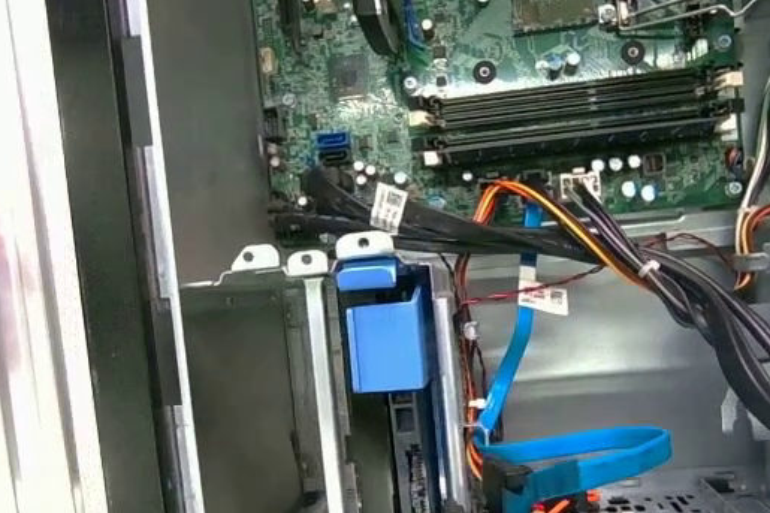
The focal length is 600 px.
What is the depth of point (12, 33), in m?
0.357
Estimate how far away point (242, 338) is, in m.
0.271
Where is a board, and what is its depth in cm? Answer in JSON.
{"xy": [331, 84], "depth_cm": 31.6}
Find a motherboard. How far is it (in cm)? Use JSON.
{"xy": [434, 74], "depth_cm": 31.0}
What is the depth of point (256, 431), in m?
0.274
